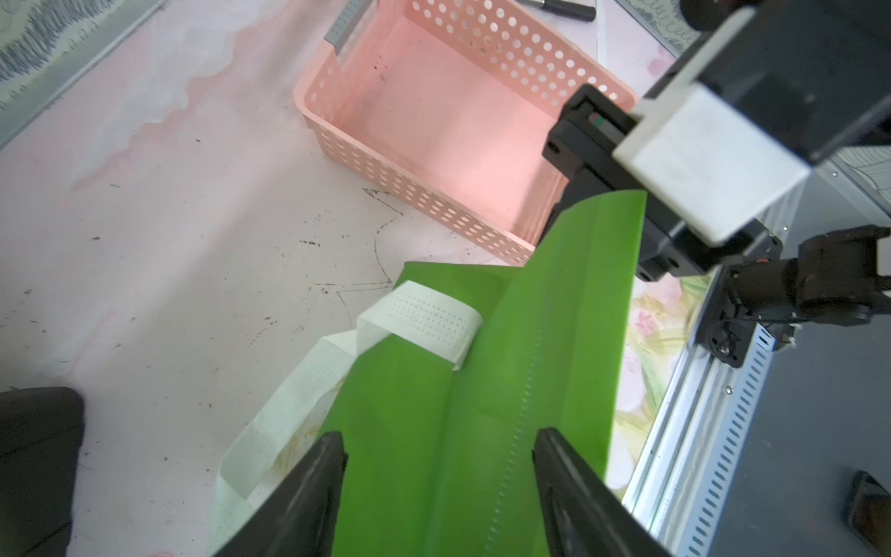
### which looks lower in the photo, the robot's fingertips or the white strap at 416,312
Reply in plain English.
In the photo, the robot's fingertips appear lower than the white strap at 416,312.

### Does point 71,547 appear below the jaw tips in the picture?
Yes.

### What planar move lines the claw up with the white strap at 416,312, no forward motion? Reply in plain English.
Adjust 1.1 cm left and 0.5 cm up.

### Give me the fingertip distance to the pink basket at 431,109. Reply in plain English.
Around 35.9 cm to the pink basket at 431,109.

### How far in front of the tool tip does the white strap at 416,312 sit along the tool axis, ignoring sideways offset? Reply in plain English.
Looks like 6.1 cm.

